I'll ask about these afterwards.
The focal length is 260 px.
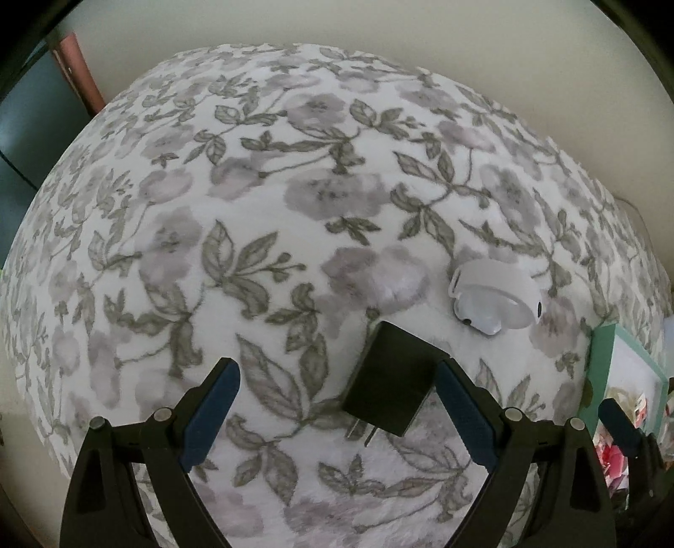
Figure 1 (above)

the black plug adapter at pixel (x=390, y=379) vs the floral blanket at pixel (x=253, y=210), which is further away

The floral blanket.

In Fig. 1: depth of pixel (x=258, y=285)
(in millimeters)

163 mm.

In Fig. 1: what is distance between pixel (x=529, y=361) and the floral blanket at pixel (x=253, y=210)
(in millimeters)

238 mm.

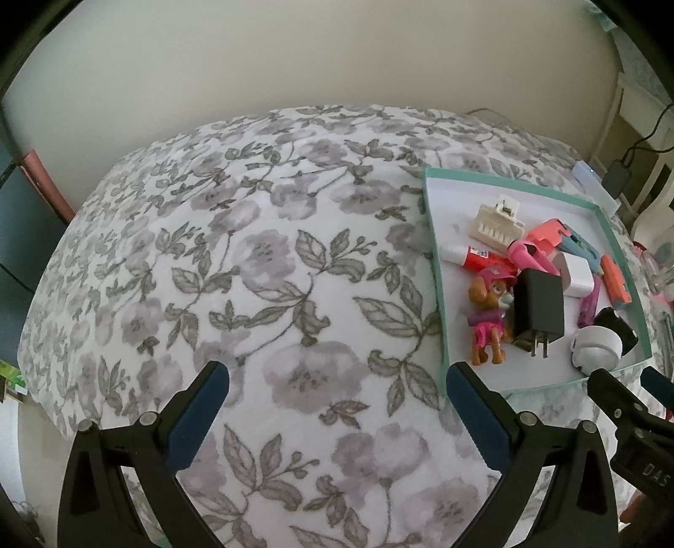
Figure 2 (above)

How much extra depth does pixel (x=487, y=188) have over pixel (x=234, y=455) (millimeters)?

93 mm.

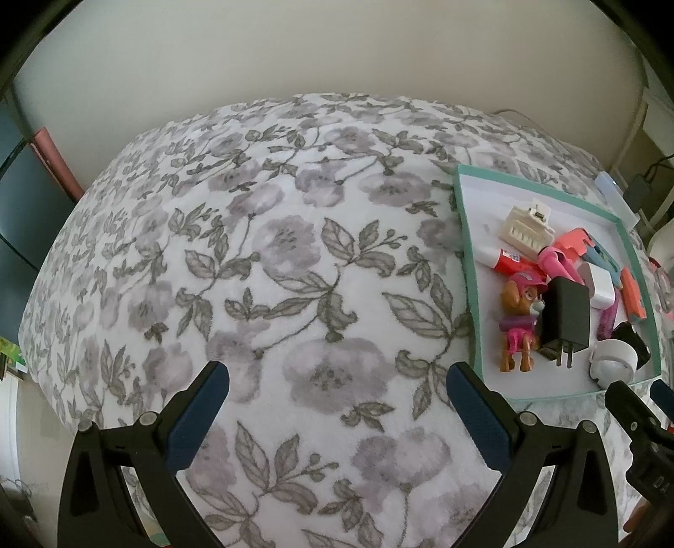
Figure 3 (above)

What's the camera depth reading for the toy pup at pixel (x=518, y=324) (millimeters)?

149 mm.

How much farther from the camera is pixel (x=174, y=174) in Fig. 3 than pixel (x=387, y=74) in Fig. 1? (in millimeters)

96 mm.

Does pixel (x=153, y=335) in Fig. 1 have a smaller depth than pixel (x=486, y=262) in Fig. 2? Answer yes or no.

Yes.

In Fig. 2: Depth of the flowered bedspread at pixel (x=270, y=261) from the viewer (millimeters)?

250 mm.

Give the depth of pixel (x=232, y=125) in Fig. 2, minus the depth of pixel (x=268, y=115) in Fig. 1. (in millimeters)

228 mm.

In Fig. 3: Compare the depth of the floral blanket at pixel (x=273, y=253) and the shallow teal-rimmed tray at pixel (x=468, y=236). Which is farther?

The floral blanket.

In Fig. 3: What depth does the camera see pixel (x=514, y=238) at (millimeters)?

206 mm.

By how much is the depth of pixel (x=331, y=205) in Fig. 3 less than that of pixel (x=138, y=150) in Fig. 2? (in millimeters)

260 mm.

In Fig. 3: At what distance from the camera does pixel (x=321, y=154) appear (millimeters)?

302 mm.

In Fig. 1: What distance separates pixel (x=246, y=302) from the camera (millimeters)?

160 mm.

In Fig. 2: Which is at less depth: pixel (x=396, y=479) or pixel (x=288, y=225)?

Pixel (x=396, y=479).

